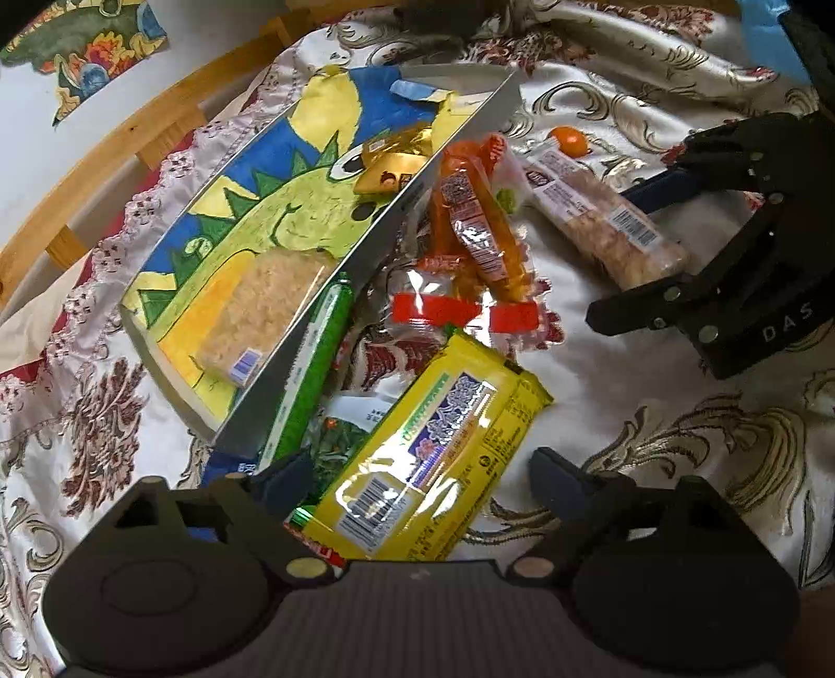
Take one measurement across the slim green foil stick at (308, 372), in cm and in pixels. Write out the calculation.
True span ≈ 1.8 cm
Opposite edges: (291, 366), (326, 379)
Span in pixels = √((326 − 291)² + (379 − 366)²) = 37 px
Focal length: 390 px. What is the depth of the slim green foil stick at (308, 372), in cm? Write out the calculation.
Depth = focal length × true span ÷ span in pixels = 390 × 1.8 ÷ 37 = 19.0 cm
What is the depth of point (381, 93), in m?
0.33
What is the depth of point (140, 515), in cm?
6.9
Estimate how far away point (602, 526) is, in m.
0.07
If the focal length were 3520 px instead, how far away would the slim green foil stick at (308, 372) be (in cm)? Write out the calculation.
Depth = focal length × true span ÷ span in pixels = 3520 × 1.8 ÷ 37 = 171.2 cm
